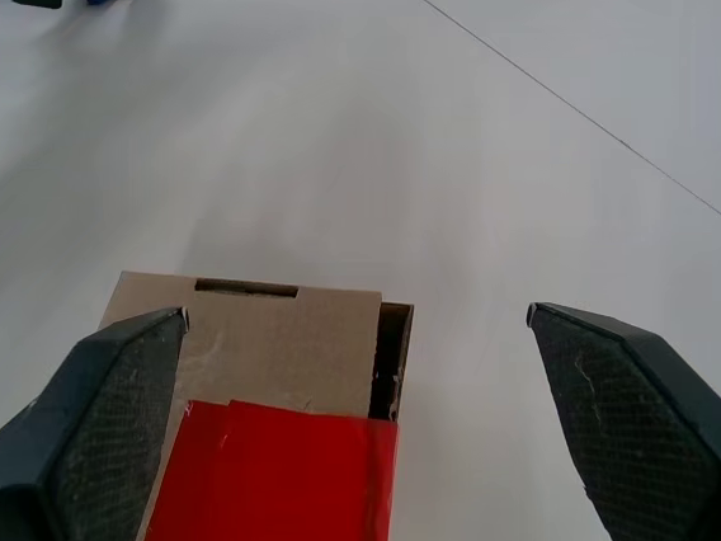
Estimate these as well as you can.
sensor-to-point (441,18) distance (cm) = 32.8
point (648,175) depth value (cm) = 25.8
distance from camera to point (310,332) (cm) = 13.8
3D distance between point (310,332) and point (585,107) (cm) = 22.8
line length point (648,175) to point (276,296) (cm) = 21.1
